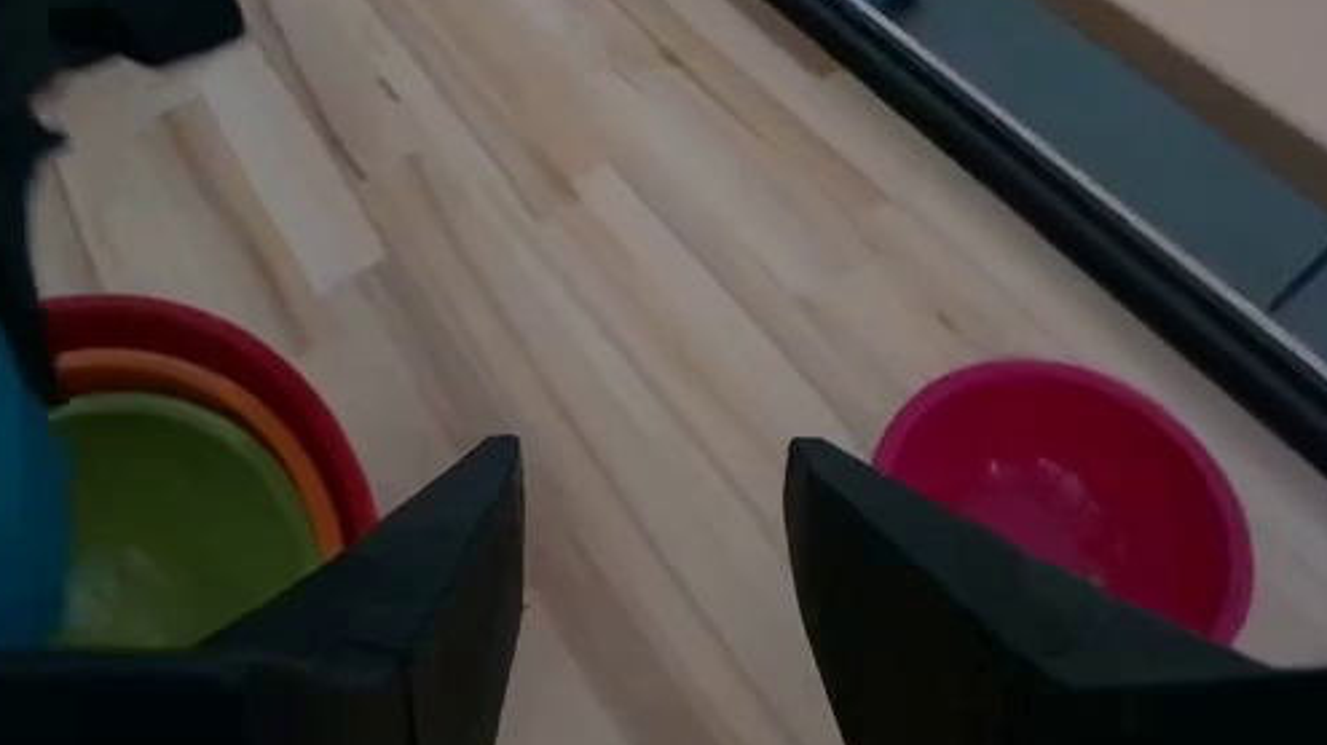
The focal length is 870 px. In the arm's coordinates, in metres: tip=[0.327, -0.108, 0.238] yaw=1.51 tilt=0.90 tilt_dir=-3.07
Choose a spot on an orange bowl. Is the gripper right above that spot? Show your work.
Orange bowl: pixel (95, 371)
Where the gripper would land: (703, 712)
Offset right in the picture ≈ -0.208 m
Offset up in the picture ≈ 0.104 m
Picture right, in the arm's axes = (cos(yaw), sin(yaw)) = (cos(1.51), sin(1.51)) = (0.061, 0.998)
Picture up, in the arm's axes = (-sin(yaw), cos(yaw)) = (-0.998, 0.061)
Move = offset right × picture right + offset up × picture up = -0.208 × (0.061, 0.998) + 0.104 × (-0.998, 0.061) = (-0.116, -0.201) m
New position = tip + move = (0.327, -0.108) + (-0.116, -0.201) = (0.211, -0.309) m
Distance to move = √((-0.116)² + (-0.201)²) = 0.232 m
Lined up (within 0.02 m)? 0.232 ≥ 0.02, so no
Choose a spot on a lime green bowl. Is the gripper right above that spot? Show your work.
Lime green bowl: pixel (197, 545)
Where the gripper would land: (703, 712)
Offset right in the picture ≈ -0.178 m
Offset up in the picture ≈ 0.051 m
Picture right, in the arm's axes = (cos(yaw), sin(yaw)) = (cos(1.51), sin(1.51)) = (0.061, 0.998)
Picture up, in the arm's axes = (-sin(yaw), cos(yaw)) = (-0.998, 0.061)
Move = offset right × picture right + offset up × picture up = -0.178 × (0.061, 0.998) + 0.051 × (-0.998, 0.061) = (-0.062, -0.175) m
New position = tip + move = (0.327, -0.108) + (-0.062, -0.175) = (0.265, -0.283) m
Distance to move = √((-0.062)² + (-0.175)²) = 0.186 m
Lined up (within 0.02 m)? 0.186 ≥ 0.02, so no
